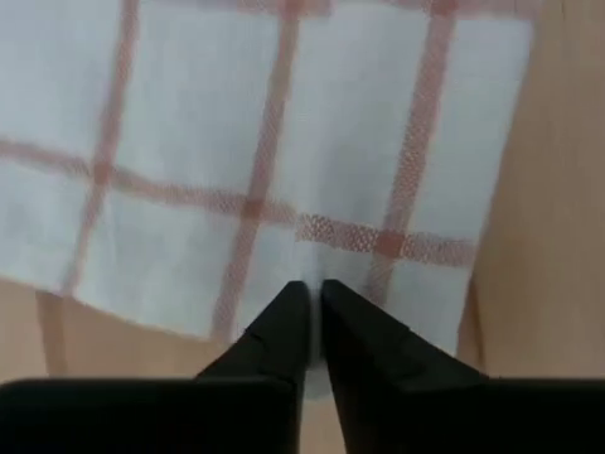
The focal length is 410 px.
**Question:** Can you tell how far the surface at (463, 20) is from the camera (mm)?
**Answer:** Roughly 127 millimeters.

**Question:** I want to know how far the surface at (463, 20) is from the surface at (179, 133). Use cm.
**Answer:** Around 9.6 centimeters.

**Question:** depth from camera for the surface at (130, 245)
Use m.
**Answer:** About 0.141 meters from the camera.

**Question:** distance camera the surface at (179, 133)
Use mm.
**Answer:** It's 136 millimeters away.

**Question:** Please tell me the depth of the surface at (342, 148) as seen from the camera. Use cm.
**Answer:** Its depth is about 12.9 centimeters.

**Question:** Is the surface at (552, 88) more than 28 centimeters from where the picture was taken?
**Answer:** No

